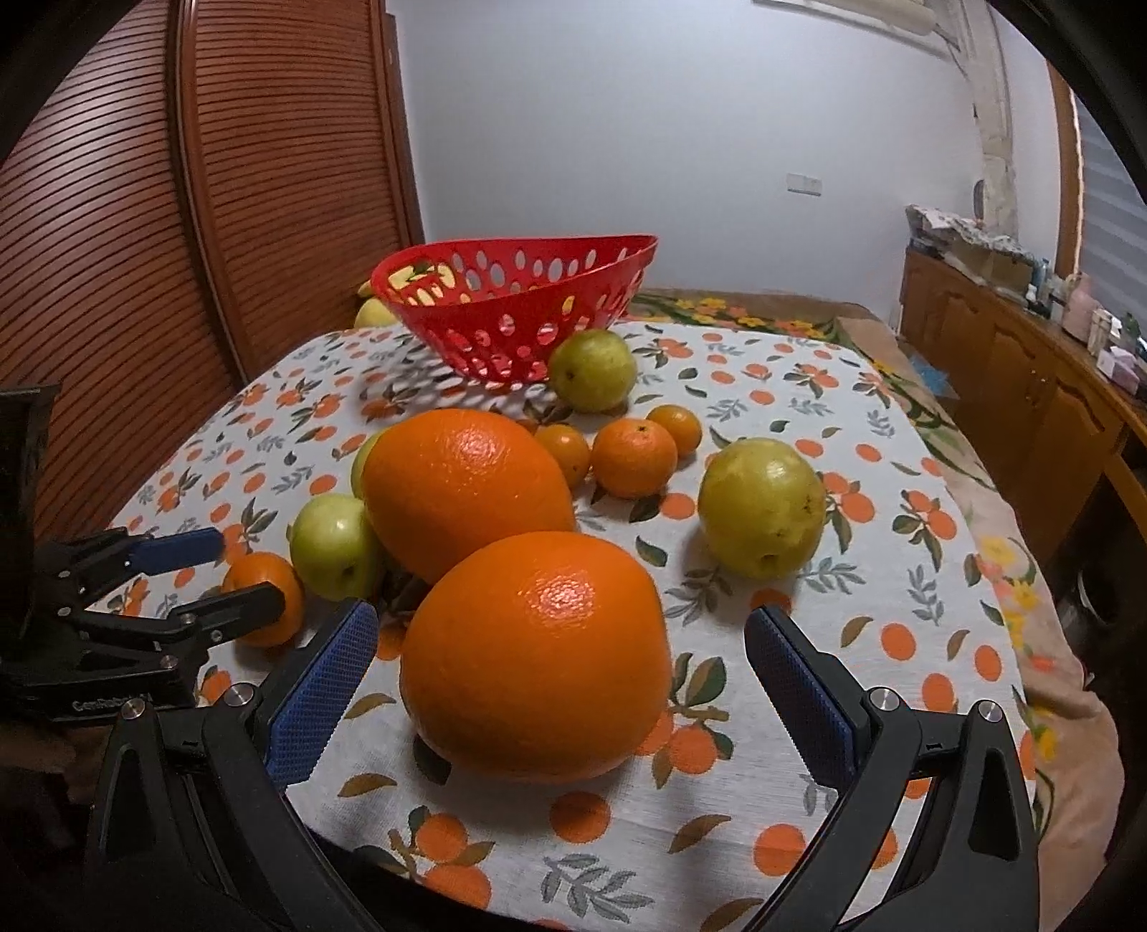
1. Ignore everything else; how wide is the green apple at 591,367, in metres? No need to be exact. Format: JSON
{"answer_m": 0.06}
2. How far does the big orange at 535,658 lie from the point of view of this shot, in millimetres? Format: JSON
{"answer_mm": 96}
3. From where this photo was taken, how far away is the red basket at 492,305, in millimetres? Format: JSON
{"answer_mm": 260}
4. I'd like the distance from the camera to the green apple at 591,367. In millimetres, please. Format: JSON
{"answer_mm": 280}
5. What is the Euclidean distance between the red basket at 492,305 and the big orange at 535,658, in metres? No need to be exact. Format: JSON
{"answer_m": 0.22}
